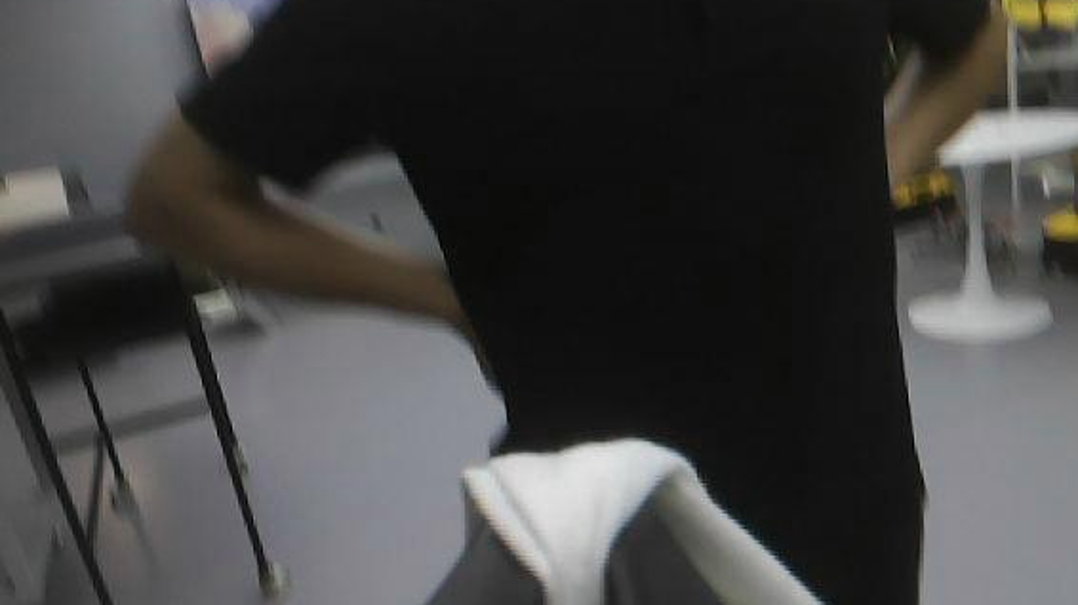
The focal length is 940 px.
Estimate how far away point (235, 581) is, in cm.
236.5
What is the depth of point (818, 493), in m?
0.69
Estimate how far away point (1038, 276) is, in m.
3.74
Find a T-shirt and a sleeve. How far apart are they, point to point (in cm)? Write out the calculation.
T-shirt: at (623, 90), depth ≈ 61.0 cm
Sleeve: at (305, 97), depth ≈ 65.4 cm
Gap in the image plane ≈ 21.8 cm
Depth gap = 65.4 − 61.0 = 4.4 cm
Straight-line distance = √(gap in the image plane² + depth gap²) = √(21.8² + 4.4²) = 22.2 cm
